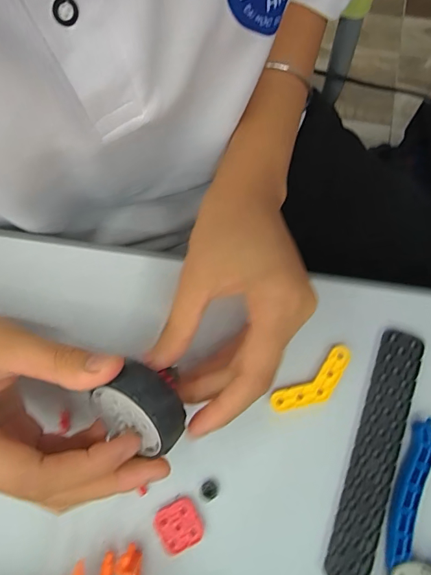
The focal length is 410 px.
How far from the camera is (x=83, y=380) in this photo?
18.5 cm

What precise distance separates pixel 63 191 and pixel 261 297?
5.81 inches

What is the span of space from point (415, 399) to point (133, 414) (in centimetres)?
17.3

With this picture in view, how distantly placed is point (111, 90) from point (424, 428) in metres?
0.26

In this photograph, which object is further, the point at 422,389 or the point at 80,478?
the point at 422,389

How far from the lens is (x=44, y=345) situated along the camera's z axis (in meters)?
0.20

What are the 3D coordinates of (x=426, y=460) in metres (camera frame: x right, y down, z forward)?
(0.122, 0.100, 0.235)

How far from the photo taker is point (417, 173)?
0.69m

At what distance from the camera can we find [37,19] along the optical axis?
0.16 meters

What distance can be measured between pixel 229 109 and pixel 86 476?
21.2cm

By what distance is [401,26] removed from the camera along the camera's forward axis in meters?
0.99

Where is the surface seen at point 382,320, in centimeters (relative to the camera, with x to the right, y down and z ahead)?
(10.7, 2.1, 26.0)

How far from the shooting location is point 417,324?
10.18 inches

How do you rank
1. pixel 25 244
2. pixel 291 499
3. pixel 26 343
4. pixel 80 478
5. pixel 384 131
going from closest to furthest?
pixel 80 478 < pixel 26 343 < pixel 291 499 < pixel 25 244 < pixel 384 131

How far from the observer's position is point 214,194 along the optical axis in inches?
9.04

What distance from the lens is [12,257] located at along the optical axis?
276 millimetres

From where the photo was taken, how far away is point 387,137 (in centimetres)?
98.4

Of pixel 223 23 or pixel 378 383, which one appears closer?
pixel 223 23

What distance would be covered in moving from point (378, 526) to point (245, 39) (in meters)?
0.28

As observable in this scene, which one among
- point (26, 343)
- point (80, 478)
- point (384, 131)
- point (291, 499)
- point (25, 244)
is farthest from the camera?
point (384, 131)

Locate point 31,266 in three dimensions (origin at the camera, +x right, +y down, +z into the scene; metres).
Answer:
(-0.125, -0.014, 0.276)

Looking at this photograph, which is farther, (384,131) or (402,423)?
(384,131)

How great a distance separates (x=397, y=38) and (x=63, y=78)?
3.598 ft
